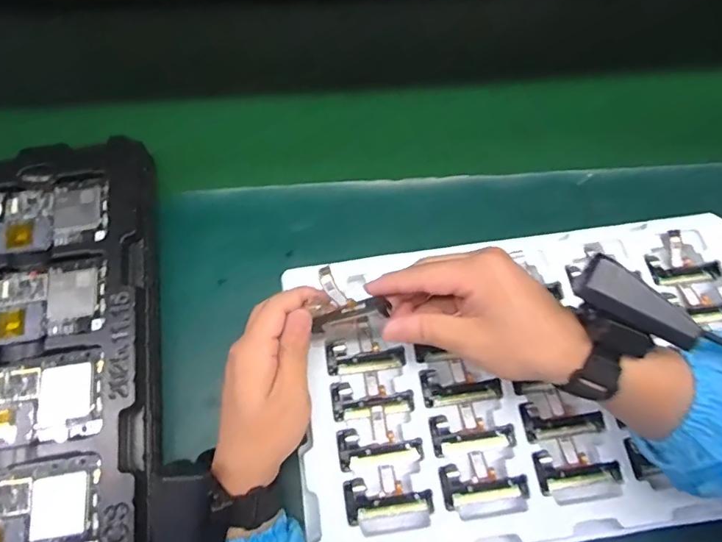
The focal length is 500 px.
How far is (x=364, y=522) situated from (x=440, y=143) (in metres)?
0.454

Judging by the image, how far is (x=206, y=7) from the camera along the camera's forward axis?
59.2 cm

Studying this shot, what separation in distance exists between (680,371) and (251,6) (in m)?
0.594

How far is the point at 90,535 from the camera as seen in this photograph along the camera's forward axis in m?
0.375

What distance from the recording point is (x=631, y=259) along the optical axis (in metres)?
0.483

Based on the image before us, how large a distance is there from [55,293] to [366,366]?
0.282 metres

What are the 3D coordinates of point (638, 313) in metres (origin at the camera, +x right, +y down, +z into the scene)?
(0.167, 0.024, 0.315)

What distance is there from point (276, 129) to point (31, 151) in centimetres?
29.7

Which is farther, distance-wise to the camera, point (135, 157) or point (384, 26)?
point (384, 26)

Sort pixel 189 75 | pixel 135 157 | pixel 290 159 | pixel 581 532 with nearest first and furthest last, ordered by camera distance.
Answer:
pixel 581 532 → pixel 135 157 → pixel 189 75 → pixel 290 159

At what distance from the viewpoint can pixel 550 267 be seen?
18.90 inches

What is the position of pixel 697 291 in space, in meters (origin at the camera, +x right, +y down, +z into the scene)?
(0.312, 0.017, 0.486)

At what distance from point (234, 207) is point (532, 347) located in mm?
300

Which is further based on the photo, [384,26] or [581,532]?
[384,26]

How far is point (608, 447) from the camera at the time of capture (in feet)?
1.420

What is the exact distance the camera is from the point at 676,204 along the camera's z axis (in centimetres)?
52.7

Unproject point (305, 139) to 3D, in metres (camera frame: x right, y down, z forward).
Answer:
(-0.078, -0.184, 0.673)

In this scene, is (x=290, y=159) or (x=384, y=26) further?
(x=290, y=159)

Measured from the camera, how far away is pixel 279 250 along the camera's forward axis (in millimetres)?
493

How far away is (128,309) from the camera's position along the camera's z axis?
420 millimetres

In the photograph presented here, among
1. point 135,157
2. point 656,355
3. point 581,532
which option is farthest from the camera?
point 135,157

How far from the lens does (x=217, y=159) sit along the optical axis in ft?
2.109

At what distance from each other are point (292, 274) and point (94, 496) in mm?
235
